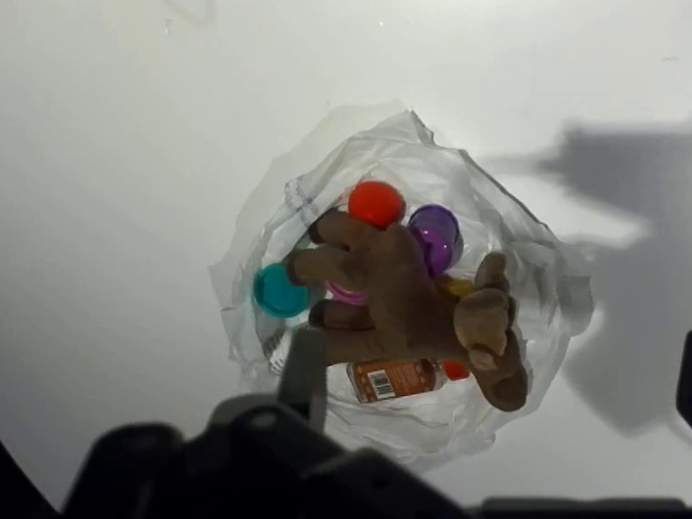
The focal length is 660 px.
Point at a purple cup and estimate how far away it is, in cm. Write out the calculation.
Location: (432, 222)
Endpoints: (424, 205), (450, 265)
Size in pixels = √((450 − 424)² + (265 − 205)²) = 65 px
Actual size ≈ 5.5 cm
Depth = focal length × actual size ÷ size in pixels = 660 × 5.5 ÷ 65 = 55.8 cm
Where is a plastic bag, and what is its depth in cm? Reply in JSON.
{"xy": [436, 426], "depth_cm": 64.0}
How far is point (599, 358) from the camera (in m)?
0.605
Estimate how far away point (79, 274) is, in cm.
70.3
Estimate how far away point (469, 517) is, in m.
0.086
